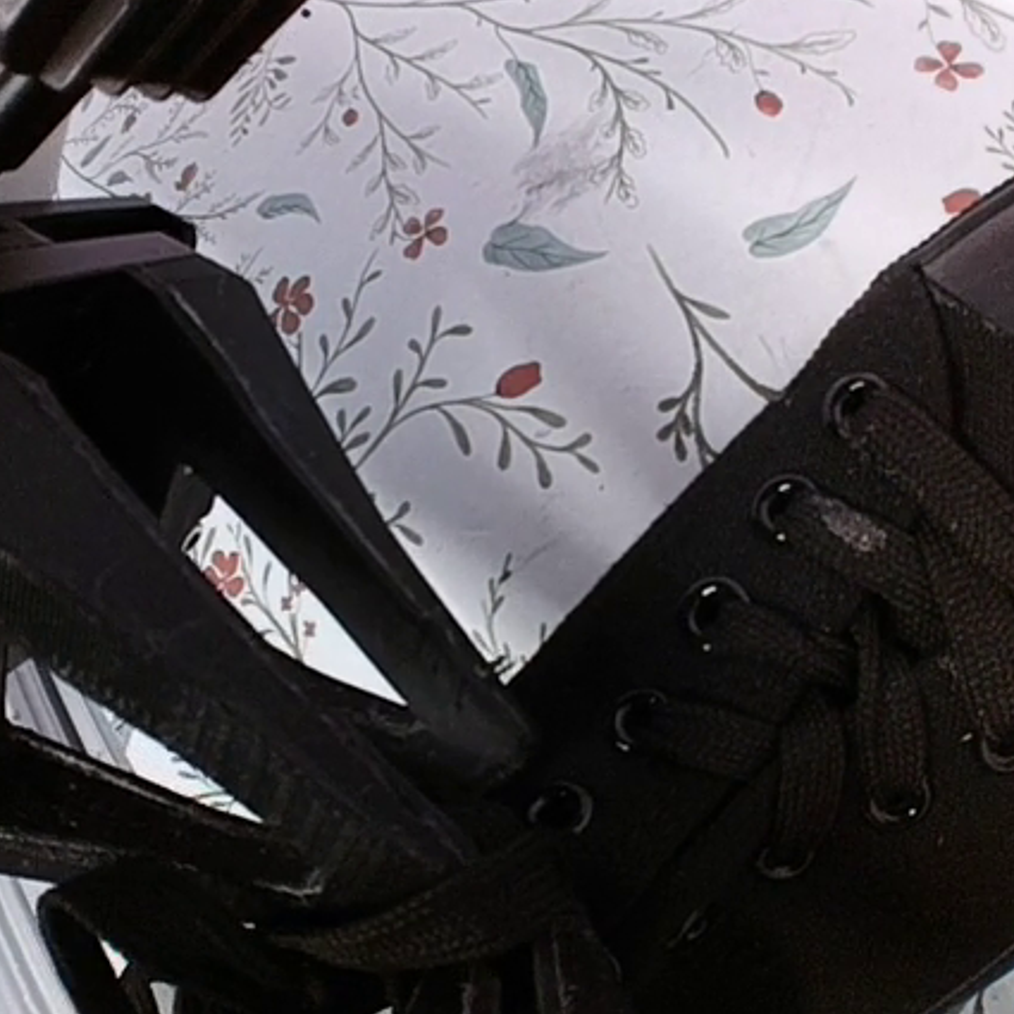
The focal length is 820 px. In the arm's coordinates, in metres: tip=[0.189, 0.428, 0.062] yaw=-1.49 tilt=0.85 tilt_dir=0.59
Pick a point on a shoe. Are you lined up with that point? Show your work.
Shoe: at (922, 671)
Spot straight below the gripper: (515, 929)
Offset right in the image ≈ 0.051 m
Offset up in the image ≈ 0.029 m
Image right, in the arm's axes = (cos(yaw), sin(yaw)) = (cos(-1.49), sin(-1.49)) = (0.081, -0.997)
Image up, in the arm's axes = (-sin(yaw), cos(yaw)) = (0.997, 0.081)
Move = offset right × image right + offset up × image up = 0.051 × (0.081, -0.997) + 0.029 × (0.997, 0.081) = (0.033, -0.048) m
Goal = tip + move = (0.189, 0.428) + (0.033, -0.048) = (0.222, 0.380) m
Length of the move = √(0.033² + (-0.048)²) = 0.058 m
Lined up (within 0.02 m)? 0.058 ≥ 0.02, so no
